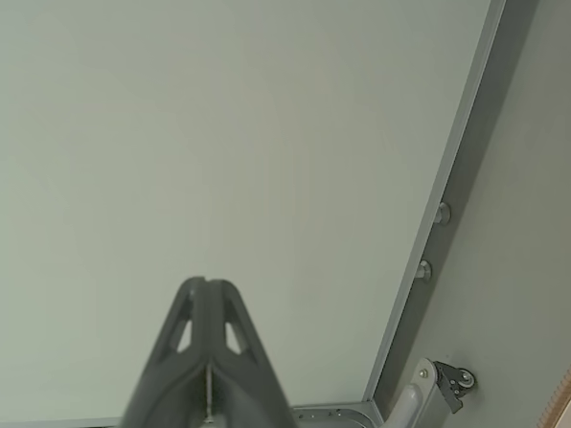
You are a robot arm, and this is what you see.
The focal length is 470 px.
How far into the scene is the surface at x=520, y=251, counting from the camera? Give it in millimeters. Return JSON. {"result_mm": 699}
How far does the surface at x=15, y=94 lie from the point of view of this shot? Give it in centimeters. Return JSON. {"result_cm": 53.6}
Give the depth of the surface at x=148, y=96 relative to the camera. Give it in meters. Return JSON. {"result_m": 0.589}
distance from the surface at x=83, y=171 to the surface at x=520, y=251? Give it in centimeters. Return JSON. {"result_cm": 60.1}
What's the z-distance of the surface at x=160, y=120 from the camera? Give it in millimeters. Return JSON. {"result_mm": 606}
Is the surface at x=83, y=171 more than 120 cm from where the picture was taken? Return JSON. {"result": false}
